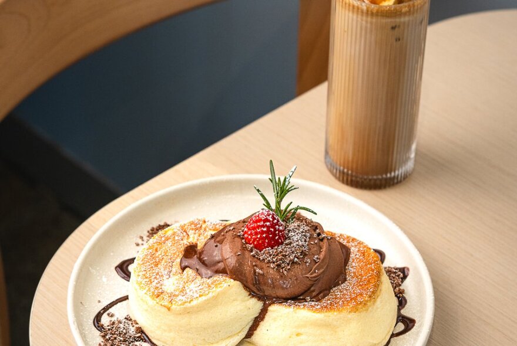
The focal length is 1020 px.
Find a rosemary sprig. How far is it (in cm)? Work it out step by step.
Location: (281, 194)
Opposite edges: (269, 160), (291, 221)
Apparent span = √((291 − 269)² + (221 − 160)²) = 65 px
True span ≈ 4.3 cm
Depth = focal length × true span ÷ apparent span = 1020 × 4.3 ÷ 65 = 67.5 cm
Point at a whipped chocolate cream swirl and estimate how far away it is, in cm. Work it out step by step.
Location: (276, 264)
Opposite edges: (183, 256), (345, 265)
Apparent span = √((345 − 183)² + (265 − 256)²) = 162 px
True span ≈ 10.1 cm
Depth = focal length × true span ÷ apparent span = 1020 × 10.1 ÷ 162 = 63.6 cm
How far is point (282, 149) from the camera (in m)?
0.833
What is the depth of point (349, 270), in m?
0.653
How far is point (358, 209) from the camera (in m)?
0.741
